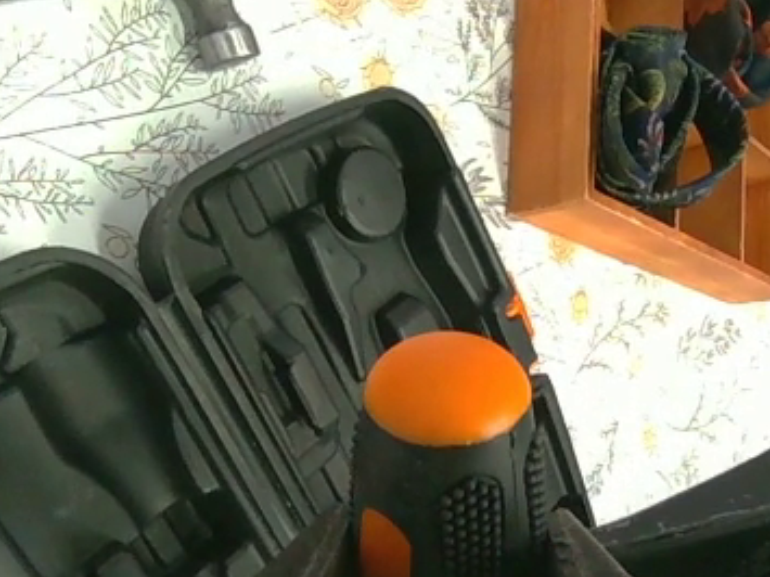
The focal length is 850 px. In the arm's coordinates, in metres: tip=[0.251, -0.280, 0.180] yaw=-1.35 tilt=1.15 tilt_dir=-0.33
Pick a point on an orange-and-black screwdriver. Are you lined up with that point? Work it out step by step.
Orange-and-black screwdriver: at (445, 515)
Spot straight below the gripper: (59, 484)
Error right in the image ≈ -0.028 m (measured in the arm's xy plane; from this camera angle, the point appears right of the landing spot)
Error up in the image ≈ 0.005 m (measured in the arm's xy plane; from this camera angle, the point appears below the landing spot)
Image right, in the arm's axes = (cos(yaw), sin(yaw)) = (cos(-1.35), sin(-1.35)) = (0.219, -0.976)
Image up, in the arm's axes = (-sin(yaw), cos(yaw)) = (0.976, 0.219)
Move = error right * image right + error up * image up = -0.028 * (0.219, -0.976) + 0.005 * (0.976, 0.219) = (-0.001, 0.028) m
Target = tip + move = (0.251, -0.280) + (-0.001, 0.028) = (0.250, -0.252) m
Distance to move = sqrt((-0.001)^2 + 0.028^2) = 0.028 m
Lined up (within 0.02 m)? 0.028 >= 0.02, so no
